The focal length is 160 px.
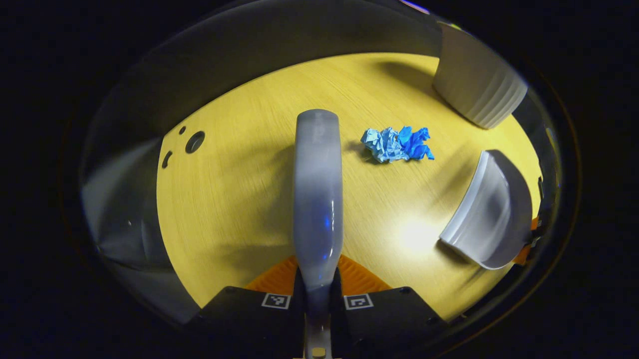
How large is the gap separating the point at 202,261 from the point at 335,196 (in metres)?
0.23

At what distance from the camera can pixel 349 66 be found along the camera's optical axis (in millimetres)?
255

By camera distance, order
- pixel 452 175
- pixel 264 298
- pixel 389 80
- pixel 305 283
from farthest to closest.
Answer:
pixel 389 80 > pixel 452 175 > pixel 305 283 > pixel 264 298

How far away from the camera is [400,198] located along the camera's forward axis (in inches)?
6.69

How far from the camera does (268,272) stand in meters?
0.10

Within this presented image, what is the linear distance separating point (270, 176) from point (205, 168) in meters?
0.12

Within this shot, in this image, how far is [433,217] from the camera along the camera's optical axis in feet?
0.52

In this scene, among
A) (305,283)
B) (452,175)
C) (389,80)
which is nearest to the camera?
(305,283)

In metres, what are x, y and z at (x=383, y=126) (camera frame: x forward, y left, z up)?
(0.202, -0.091, 0.092)

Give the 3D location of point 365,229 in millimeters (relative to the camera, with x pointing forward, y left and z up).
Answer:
(164, -51, -57)

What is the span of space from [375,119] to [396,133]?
48 millimetres

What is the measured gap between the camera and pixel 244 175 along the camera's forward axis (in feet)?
0.65

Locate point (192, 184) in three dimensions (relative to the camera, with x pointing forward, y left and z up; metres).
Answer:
(0.204, 0.210, -0.003)

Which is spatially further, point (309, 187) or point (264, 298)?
point (309, 187)

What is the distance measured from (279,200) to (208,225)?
12.1 cm

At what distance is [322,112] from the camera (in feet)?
0.43

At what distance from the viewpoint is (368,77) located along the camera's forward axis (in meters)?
0.24

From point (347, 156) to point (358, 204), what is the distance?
6.8 cm

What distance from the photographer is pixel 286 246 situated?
0.547ft

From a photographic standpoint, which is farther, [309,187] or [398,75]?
[398,75]

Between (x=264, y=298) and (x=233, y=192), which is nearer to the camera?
(x=264, y=298)

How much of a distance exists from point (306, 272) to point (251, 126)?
0.23m

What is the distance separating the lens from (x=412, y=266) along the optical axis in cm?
14.4
